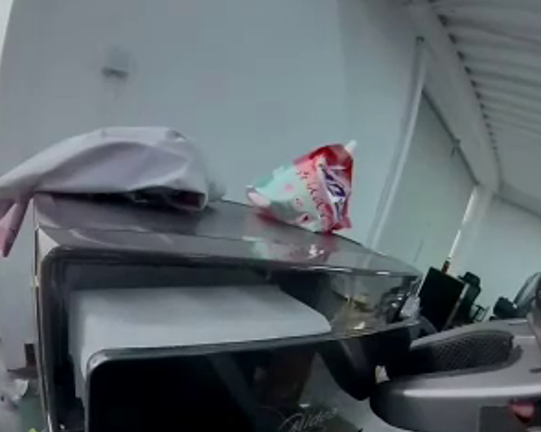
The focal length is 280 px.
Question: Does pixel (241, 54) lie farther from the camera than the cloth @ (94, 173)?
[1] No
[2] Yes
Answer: 2

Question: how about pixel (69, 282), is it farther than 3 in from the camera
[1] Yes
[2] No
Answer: 1

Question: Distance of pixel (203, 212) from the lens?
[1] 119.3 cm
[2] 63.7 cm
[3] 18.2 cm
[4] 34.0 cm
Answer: 4

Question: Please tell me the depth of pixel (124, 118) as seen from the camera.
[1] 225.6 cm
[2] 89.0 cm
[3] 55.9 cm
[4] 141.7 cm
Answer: 2

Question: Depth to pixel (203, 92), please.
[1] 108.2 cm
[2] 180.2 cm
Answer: 1

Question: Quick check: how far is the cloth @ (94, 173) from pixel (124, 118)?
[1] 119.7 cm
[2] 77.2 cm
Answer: 2

